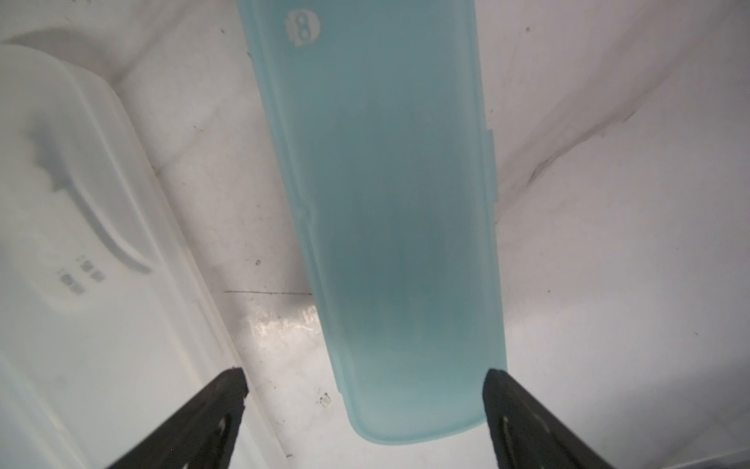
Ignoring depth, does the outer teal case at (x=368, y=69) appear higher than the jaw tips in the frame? yes
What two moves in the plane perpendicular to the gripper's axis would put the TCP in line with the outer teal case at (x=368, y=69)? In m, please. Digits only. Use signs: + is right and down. (-0.001, -0.096)
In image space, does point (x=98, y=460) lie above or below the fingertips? below
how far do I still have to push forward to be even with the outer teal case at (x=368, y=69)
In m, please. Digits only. 0.052
